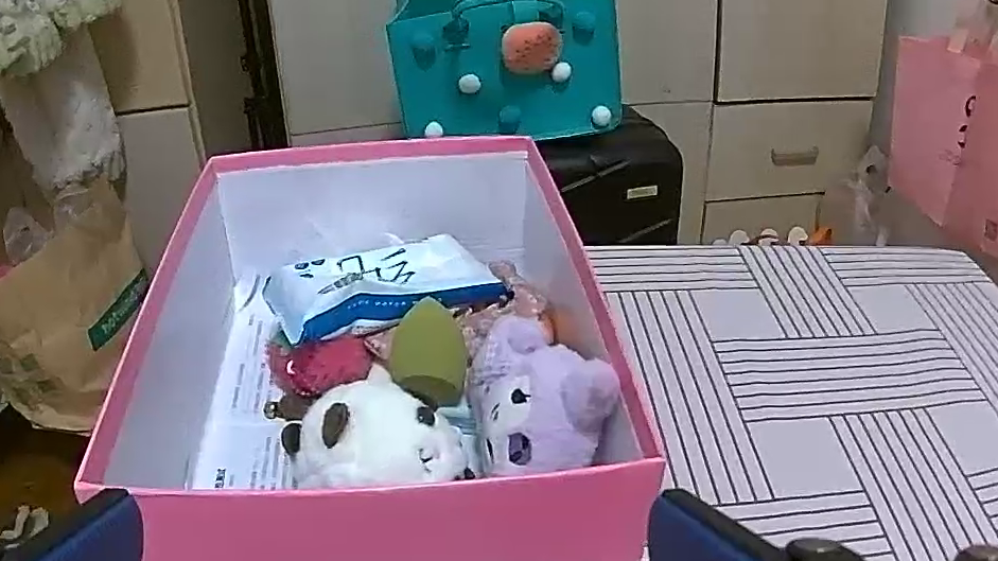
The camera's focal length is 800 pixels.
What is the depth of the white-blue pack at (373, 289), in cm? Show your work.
Real size ≈ 12.2 cm
Endpoints: (272, 309), (488, 267)
Size in pixels = √((488 − 272)² + (309 − 267)²) = 220 px
Depth = focal length × real size / size in pixels = 800 × 12.2 / 220 = 44.4 cm
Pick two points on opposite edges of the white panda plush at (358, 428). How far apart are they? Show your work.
Real size ≈ 7.7 cm
Endpoints: (283, 437), (446, 419)
Size in pixels = √((446 − 283)² + (437 − 419)²) = 164 px
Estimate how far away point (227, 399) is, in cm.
46.1
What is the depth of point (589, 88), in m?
1.01
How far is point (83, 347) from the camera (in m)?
1.15
